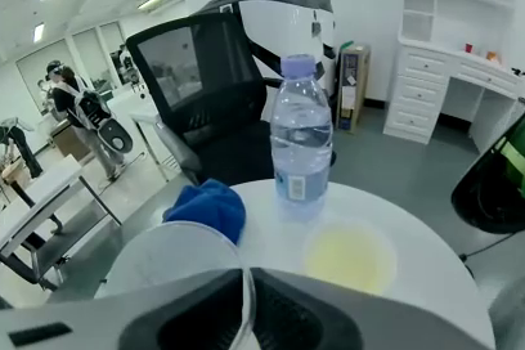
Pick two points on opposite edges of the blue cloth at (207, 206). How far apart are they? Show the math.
Actual span ~ 9.8 cm
Endpoints: (178, 197), (245, 218)
Span in pixels = sqrt((245 - 178)**2 + (218 - 197)**2) = 70 px
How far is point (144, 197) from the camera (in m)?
1.58
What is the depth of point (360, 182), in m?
1.12
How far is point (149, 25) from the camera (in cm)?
466.0
